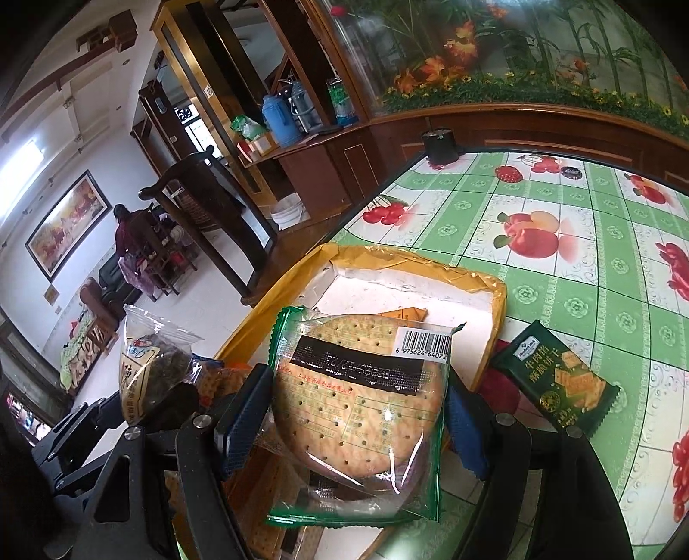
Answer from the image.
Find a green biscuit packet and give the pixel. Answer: column 555, row 379
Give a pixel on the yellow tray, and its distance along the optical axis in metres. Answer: column 495, row 293, 0.158 meters
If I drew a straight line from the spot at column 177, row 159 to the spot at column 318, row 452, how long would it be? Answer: Around 3.845 meters.
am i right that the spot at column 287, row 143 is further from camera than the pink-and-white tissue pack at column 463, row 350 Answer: I don't see a pink-and-white tissue pack.
